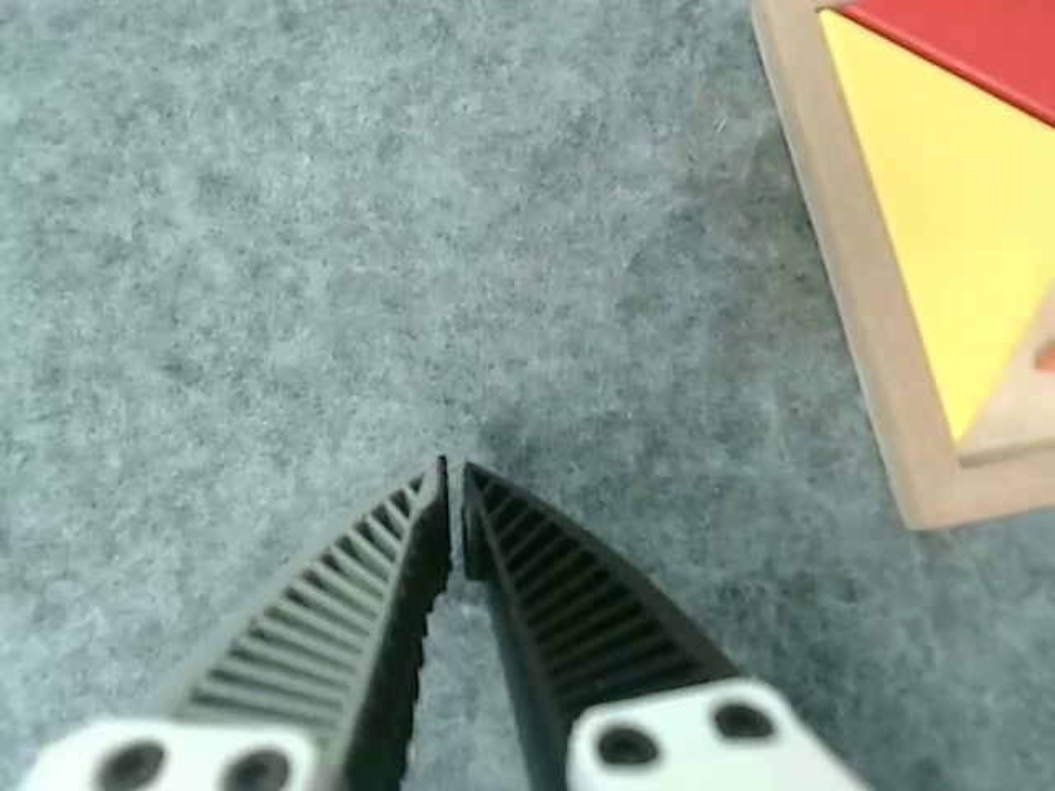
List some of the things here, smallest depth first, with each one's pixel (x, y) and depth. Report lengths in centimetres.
- wooden puzzle tray: [920, 134], 15.4 cm
- red puzzle piece: [1006, 48], 15.6 cm

